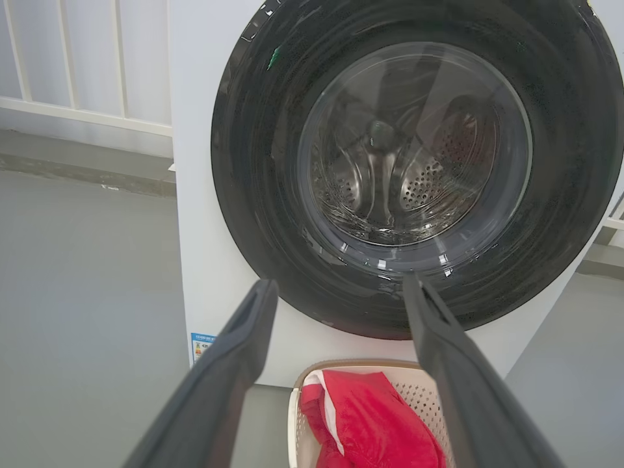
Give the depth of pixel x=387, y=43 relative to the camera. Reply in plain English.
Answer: Roughly 314 mm.
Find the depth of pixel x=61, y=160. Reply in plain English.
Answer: 1074 mm or so.
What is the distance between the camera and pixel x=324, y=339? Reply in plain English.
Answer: Somewhere near 520 mm.
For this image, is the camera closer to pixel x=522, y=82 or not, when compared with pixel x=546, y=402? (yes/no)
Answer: Yes.
